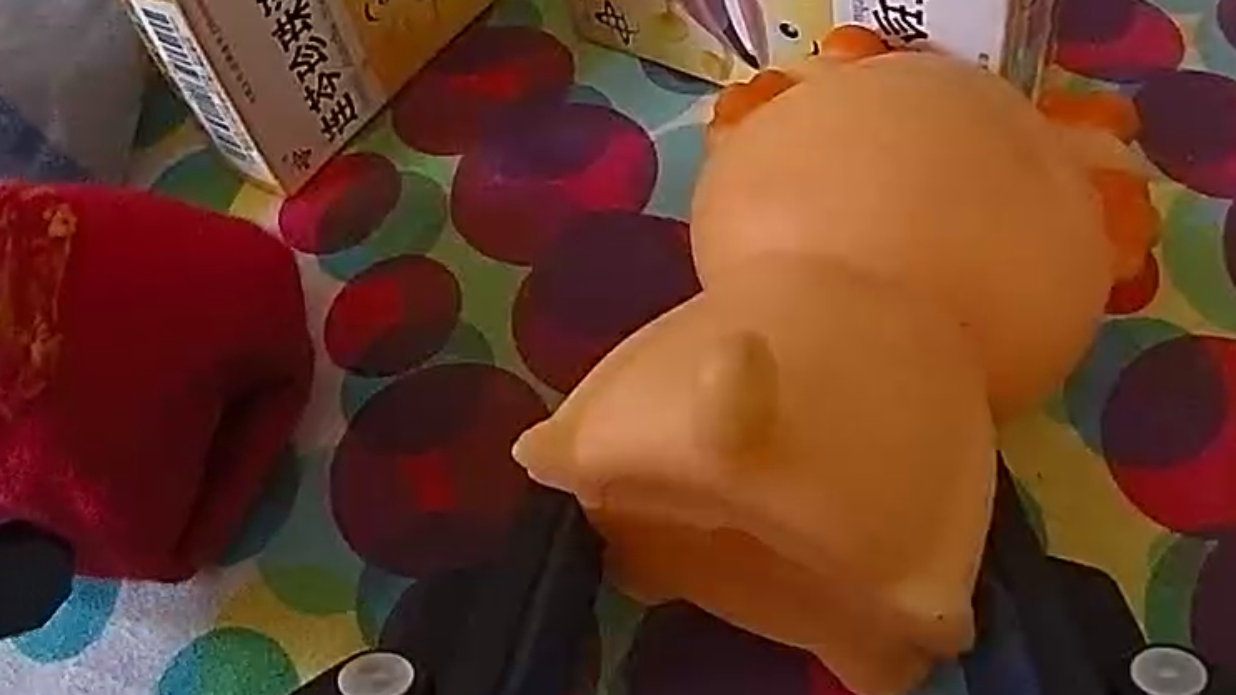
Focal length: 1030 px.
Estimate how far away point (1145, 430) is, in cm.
12.9
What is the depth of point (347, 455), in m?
0.136
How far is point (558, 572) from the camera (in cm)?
9.3
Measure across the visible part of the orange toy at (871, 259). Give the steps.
Physical size ~ 6.5 cm
Opposite edges: (712, 611), (961, 63)
Size in the image = sqrt((961 - 712)**2 + (611 - 63)**2) = 602 px
